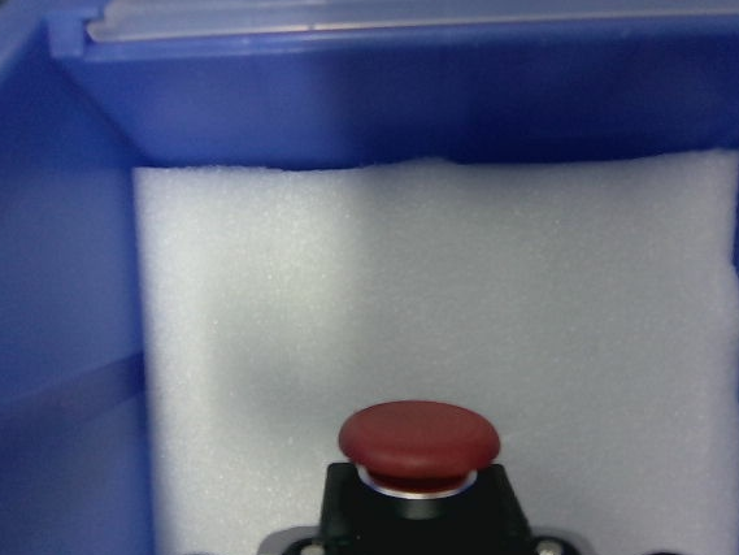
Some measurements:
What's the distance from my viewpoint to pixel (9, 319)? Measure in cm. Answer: 11.9
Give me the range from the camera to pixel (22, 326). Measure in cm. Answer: 12.3
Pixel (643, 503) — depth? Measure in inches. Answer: 6.8
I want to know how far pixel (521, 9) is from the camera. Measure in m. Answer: 0.135
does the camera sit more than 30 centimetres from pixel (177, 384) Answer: No
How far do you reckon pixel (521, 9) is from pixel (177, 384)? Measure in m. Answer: 0.133
